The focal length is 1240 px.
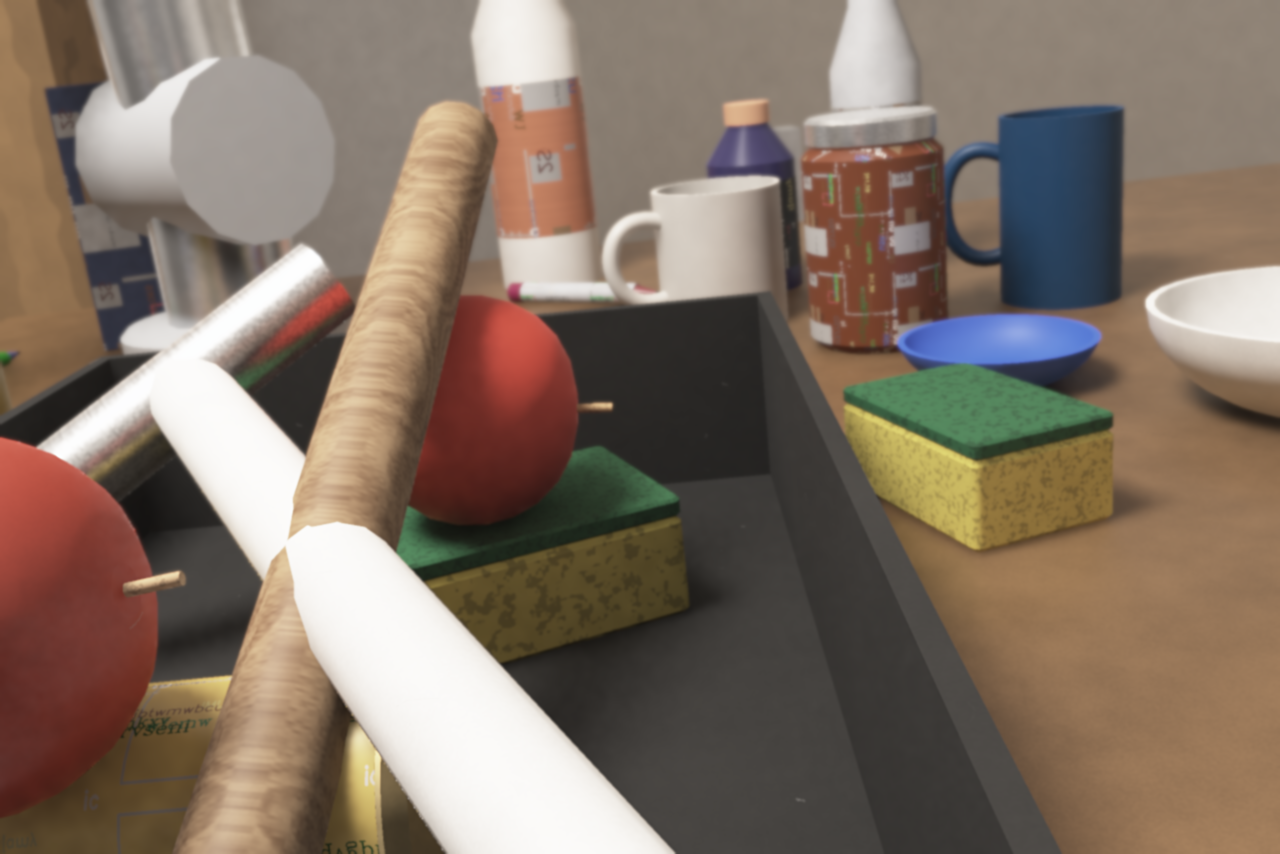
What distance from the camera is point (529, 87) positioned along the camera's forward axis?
0.881m

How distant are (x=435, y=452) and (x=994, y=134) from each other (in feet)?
9.578

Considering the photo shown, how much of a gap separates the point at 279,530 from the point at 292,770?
2.29 inches

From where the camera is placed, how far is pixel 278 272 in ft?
1.233

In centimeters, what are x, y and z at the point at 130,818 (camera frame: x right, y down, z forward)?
(-9.4, 7.2, 23.0)

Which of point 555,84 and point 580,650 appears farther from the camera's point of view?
point 555,84

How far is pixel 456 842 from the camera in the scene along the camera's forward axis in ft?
0.584

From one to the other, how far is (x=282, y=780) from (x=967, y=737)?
0.388 feet

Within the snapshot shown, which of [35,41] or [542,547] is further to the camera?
[35,41]

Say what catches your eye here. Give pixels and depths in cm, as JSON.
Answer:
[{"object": "marker", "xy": [568, 292], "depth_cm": 86.4}, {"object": "sponge", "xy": [982, 453], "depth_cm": 39.6}]

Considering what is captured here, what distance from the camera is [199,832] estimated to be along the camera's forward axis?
0.690ft

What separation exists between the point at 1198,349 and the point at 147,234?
600 mm

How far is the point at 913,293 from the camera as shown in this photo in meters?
0.645

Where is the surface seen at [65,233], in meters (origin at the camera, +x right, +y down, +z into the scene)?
(-0.696, -0.235, 1.509)

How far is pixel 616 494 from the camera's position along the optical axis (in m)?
0.377

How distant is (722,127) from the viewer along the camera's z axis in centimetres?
367.5

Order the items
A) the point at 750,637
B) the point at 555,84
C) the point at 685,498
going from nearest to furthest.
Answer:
the point at 750,637, the point at 685,498, the point at 555,84

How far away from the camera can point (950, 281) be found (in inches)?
32.14
